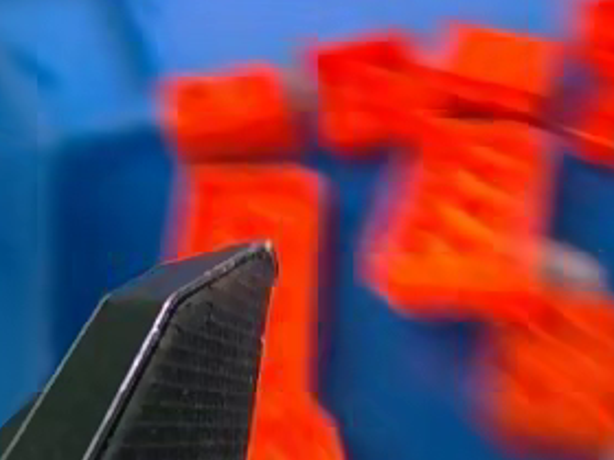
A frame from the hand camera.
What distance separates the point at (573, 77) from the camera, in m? 0.209 m
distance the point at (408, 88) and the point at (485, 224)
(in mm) 46 mm
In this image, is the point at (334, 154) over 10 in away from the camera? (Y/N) N
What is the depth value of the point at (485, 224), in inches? 7.1 in
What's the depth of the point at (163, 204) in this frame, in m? 0.211 m
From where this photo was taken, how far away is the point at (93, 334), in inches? 3.0 in
